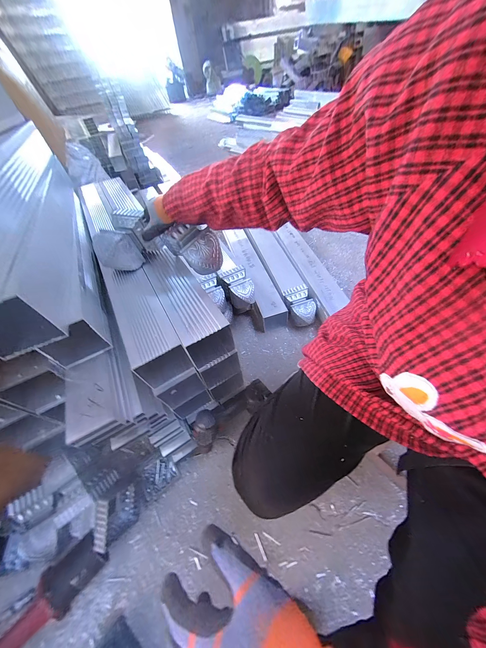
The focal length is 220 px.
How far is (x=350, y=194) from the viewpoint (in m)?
0.234

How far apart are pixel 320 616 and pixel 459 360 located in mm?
636

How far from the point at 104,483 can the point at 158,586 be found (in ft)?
0.837

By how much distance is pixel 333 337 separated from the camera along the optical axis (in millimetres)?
395

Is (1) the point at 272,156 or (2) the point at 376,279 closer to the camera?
(2) the point at 376,279

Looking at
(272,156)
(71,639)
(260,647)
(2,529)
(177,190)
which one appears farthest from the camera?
(2,529)

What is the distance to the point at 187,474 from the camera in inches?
24.39

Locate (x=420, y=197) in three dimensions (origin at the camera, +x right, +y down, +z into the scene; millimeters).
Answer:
(128, -92, 158)

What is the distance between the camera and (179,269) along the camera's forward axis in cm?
57.7

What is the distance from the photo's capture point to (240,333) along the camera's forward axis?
91.0 centimetres

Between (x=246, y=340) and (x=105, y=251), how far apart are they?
0.556m

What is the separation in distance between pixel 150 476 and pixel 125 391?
315mm

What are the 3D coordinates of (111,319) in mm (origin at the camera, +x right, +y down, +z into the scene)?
(-341, -12, 564)

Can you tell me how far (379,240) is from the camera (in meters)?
0.192

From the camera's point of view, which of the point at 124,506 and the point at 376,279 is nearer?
the point at 376,279

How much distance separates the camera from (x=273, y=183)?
0.322 meters

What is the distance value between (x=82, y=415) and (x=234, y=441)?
424 millimetres

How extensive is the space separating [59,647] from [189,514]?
323 millimetres

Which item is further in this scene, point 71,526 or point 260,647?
point 71,526

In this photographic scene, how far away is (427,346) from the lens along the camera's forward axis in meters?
0.181

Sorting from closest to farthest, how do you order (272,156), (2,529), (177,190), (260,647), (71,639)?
1. (260,647)
2. (272,156)
3. (177,190)
4. (71,639)
5. (2,529)

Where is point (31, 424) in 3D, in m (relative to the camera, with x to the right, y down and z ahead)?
(-0.489, 0.232, 0.504)

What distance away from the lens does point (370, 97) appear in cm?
17.2
